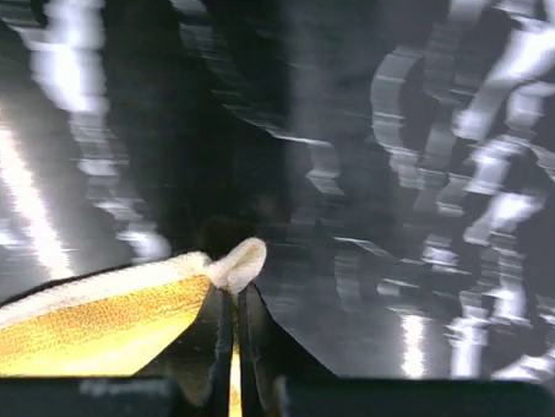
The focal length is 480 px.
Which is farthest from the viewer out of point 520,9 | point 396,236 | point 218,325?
point 396,236

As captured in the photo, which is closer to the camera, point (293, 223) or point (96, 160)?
point (96, 160)

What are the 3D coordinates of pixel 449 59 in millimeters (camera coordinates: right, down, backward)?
(46, -40, -135)

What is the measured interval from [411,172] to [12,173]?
11.2 cm

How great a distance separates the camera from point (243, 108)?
0.128m

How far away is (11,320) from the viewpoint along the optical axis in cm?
13.6

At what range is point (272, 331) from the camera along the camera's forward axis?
101mm

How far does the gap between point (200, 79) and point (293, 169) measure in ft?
0.118

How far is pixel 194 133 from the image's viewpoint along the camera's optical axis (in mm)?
128

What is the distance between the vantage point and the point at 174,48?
0.388ft

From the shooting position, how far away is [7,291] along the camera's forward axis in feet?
0.442

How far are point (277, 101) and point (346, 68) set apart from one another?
0.020 m

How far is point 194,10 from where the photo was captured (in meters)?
0.116

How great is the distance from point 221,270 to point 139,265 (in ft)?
0.081

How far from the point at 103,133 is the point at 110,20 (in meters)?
0.027

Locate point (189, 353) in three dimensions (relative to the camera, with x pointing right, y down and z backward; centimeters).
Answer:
(-1.7, 2.7, -8.8)

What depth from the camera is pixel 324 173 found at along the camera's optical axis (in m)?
0.141

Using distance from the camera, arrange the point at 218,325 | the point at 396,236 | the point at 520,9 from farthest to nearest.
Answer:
1. the point at 396,236
2. the point at 520,9
3. the point at 218,325

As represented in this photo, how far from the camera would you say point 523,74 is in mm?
141

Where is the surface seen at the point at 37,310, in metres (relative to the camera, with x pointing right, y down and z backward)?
(-0.072, 0.031, -0.137)

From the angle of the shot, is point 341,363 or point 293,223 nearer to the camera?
point 293,223

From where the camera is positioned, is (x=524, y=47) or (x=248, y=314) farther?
(x=524, y=47)

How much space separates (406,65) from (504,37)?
28 millimetres
